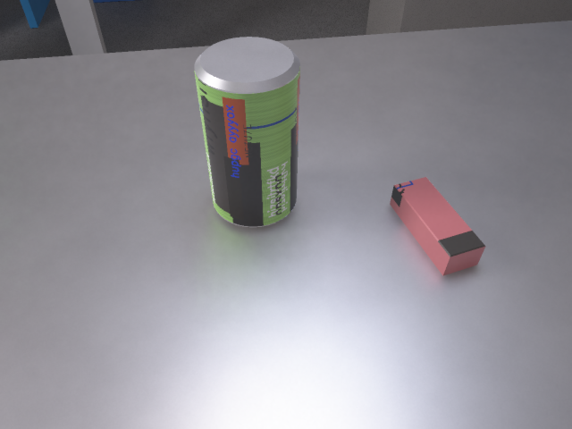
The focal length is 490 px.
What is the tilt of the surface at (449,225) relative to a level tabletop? About 0 deg.
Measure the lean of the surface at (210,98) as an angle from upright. About 0 deg.
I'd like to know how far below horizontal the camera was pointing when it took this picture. About 45 deg.
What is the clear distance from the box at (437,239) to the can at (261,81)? About 74 millimeters.
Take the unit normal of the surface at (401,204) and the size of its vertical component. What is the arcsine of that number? About 1 deg.
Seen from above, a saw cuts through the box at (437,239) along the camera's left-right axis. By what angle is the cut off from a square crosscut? About 21 deg.
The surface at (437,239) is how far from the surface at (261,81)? About 158 millimeters.
